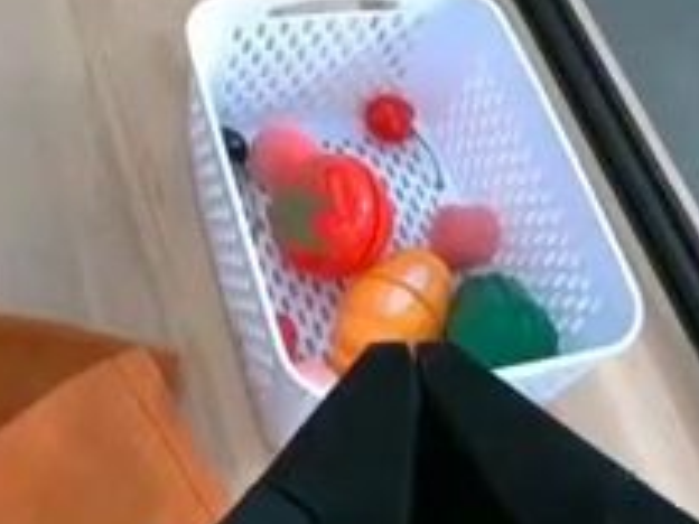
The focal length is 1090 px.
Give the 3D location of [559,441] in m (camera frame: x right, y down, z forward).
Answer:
(0.016, 0.013, 0.083)

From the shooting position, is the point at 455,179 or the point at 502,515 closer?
the point at 502,515

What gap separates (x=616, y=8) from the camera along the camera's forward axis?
1.969 metres

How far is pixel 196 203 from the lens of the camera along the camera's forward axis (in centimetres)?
50.6

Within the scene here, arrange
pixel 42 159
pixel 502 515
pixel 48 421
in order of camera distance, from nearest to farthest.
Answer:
pixel 502 515 < pixel 48 421 < pixel 42 159

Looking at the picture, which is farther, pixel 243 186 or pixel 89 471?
pixel 243 186

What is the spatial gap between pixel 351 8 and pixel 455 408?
425 millimetres

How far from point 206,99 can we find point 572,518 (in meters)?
0.376

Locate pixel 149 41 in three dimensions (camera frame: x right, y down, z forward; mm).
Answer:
(-102, -112, 551)

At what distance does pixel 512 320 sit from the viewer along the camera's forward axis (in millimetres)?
459

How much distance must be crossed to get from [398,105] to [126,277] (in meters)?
0.158

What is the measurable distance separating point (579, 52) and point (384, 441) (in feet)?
1.798

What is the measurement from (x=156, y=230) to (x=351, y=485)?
0.429m

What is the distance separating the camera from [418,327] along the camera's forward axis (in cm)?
46.0

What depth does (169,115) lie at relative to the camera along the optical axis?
530 millimetres

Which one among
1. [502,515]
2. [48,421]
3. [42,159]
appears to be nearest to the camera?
[502,515]

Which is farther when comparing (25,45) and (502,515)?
(25,45)

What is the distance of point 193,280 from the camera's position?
48.4cm

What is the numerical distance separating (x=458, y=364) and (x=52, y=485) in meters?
0.292

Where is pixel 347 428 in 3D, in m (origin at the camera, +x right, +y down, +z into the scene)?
(0.000, 0.013, 0.085)

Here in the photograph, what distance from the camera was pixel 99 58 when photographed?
0.538 meters

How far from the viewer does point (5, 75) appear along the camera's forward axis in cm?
51.8

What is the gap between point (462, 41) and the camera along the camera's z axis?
50.9cm
